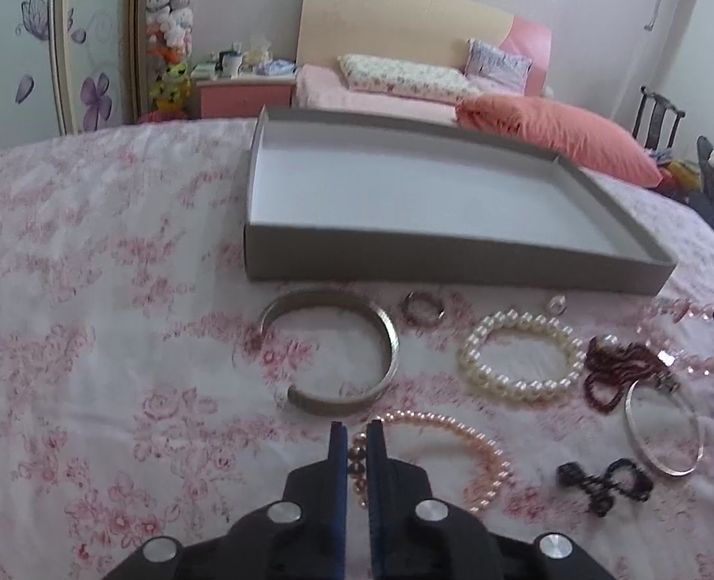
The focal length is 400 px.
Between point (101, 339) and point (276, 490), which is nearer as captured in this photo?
point (276, 490)

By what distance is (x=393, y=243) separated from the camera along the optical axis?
0.20 meters

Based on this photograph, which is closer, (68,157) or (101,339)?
(101,339)

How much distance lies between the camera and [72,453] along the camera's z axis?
0.12 meters

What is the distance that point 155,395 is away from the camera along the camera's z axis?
14.9cm

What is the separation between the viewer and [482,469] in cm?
14.6

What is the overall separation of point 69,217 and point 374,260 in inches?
8.76

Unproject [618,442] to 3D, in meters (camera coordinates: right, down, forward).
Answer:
(0.136, 0.074, 0.164)

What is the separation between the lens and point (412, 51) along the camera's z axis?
192.2 cm

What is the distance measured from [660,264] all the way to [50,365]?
1.306 feet

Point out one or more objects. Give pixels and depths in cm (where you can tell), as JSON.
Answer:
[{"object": "white pearl bracelet", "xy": [522, 356]}, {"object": "small silver ring", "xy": [422, 307]}, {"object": "grey cardboard box", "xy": [450, 265], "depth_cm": 22.1}, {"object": "pink pearl bracelet", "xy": [479, 449]}, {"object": "wide silver cuff", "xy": [332, 350], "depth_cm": 18.3}, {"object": "thin silver bangle", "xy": [662, 433]}]

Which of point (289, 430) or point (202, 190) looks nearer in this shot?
point (289, 430)

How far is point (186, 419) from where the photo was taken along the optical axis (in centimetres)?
14.4

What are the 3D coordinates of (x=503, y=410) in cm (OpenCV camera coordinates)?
(6.8, 5.4, 17.0)

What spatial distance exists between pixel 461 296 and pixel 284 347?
107 millimetres

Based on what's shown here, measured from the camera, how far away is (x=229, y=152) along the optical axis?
1.090 feet

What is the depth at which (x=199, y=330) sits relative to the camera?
0.586 feet

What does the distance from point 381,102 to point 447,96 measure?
376 millimetres
